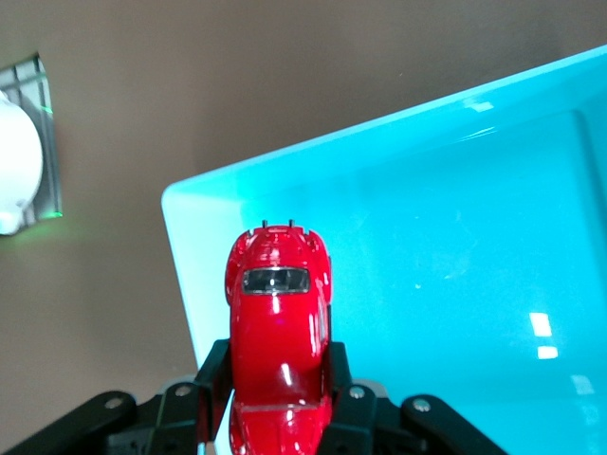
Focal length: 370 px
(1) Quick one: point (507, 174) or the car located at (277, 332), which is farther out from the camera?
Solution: point (507, 174)
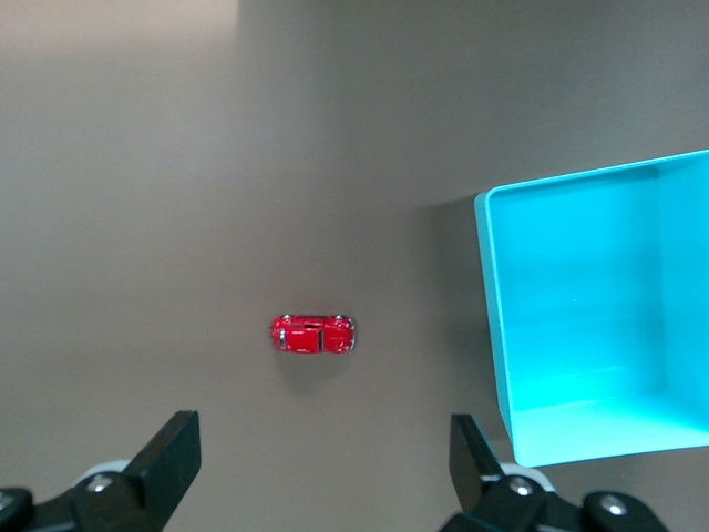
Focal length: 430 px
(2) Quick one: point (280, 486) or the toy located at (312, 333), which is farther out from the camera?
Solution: point (280, 486)
